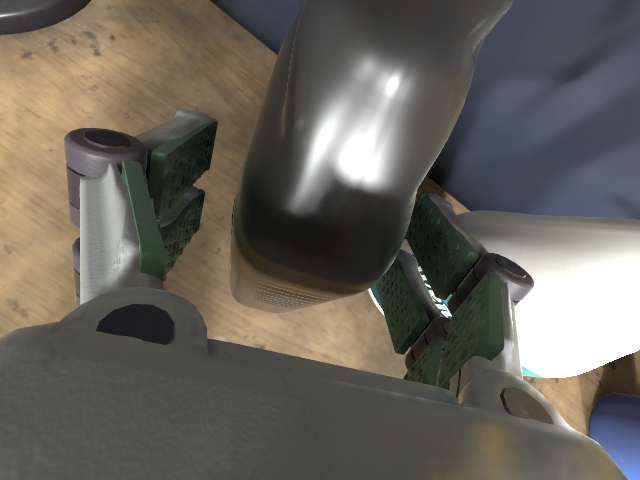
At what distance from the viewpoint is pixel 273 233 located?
8.1 centimetres

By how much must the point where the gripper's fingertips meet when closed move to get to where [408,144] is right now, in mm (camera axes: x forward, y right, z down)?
(-56, 26, -15)

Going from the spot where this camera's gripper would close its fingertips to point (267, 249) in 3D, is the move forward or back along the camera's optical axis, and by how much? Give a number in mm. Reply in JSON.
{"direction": "back", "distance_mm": 45}

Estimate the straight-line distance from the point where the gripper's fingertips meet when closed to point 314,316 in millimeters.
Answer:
131

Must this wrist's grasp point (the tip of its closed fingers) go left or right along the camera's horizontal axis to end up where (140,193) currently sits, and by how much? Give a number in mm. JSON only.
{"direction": "left", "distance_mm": 30}

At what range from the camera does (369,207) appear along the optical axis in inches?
3.10

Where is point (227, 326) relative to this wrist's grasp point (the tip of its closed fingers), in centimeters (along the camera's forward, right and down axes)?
(9.4, -6.0, 6.9)

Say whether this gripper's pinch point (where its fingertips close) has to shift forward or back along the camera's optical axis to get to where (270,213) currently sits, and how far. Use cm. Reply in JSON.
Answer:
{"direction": "back", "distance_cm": 4.9}

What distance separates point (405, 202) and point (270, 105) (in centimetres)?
4.7

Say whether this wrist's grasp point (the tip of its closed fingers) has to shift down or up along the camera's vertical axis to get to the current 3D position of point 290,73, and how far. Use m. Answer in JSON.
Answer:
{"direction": "up", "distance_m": 0.031}

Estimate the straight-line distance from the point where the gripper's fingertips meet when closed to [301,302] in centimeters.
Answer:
3.5

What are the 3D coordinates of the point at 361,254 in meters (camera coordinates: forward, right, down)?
(0.085, 0.011, 0.004)

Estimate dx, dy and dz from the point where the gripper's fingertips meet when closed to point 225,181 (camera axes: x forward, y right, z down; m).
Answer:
(0.121, -0.070, -0.039)

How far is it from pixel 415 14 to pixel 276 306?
14.6 cm

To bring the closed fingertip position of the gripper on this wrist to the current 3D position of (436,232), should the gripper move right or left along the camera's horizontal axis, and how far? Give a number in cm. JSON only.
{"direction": "right", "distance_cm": 4.8}

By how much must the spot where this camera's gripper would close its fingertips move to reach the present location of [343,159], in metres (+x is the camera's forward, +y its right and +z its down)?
(-0.056, 0.011, -0.011)

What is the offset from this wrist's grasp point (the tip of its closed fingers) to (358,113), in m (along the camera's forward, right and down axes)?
(-0.060, 0.014, -0.020)

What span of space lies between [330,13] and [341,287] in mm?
68

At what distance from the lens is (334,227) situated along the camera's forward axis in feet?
0.264

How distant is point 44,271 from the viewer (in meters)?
0.201
